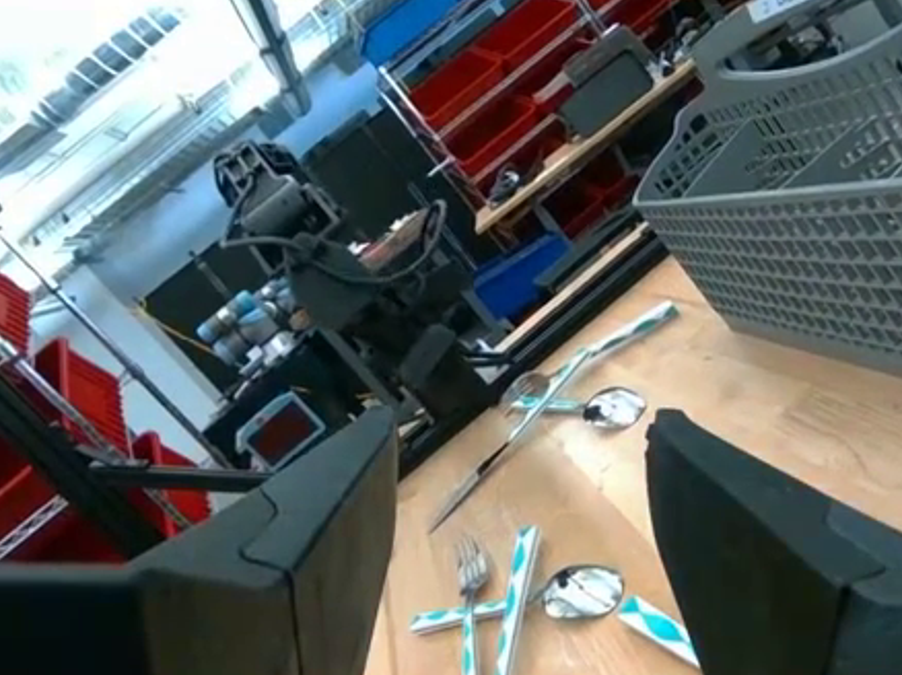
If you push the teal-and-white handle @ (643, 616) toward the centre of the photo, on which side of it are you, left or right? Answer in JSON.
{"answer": "right"}
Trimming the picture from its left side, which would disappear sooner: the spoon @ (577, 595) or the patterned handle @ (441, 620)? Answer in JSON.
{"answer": "the patterned handle"}
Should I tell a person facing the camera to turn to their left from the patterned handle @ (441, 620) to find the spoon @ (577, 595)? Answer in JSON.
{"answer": "yes"}
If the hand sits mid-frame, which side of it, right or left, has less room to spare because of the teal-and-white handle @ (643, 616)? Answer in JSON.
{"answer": "right"}
